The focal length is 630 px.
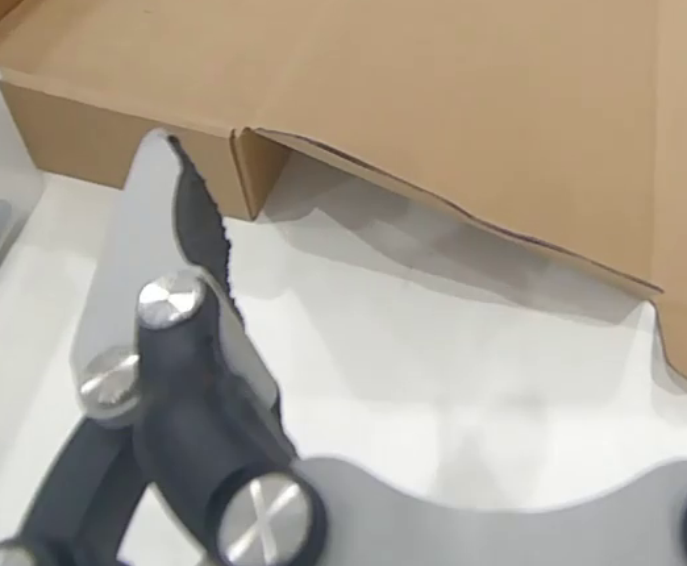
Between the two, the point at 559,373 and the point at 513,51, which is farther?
the point at 513,51

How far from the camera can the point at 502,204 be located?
0.275 m

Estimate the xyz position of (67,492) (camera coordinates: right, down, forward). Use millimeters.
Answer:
(-32, 24, 93)

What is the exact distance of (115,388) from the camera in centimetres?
9.3

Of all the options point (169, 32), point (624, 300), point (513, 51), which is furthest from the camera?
point (169, 32)

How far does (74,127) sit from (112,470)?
0.835ft

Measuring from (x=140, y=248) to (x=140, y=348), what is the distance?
1.7 cm

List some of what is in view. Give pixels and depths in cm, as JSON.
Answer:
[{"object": "bench", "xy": [494, 357], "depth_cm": 29.5}]

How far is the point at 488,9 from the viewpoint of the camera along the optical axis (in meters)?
0.337

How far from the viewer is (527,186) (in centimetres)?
28.8

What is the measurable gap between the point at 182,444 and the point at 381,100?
0.229m

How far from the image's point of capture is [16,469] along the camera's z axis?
29.1cm

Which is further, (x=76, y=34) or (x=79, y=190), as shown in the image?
(x=76, y=34)

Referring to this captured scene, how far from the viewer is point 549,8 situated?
14.00 inches

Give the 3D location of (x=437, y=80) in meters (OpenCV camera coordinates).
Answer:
(0.043, -0.096, 0.302)

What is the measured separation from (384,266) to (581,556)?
0.259 meters

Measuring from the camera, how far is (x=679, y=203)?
31.7 cm

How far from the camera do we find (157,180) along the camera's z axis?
0.108 m
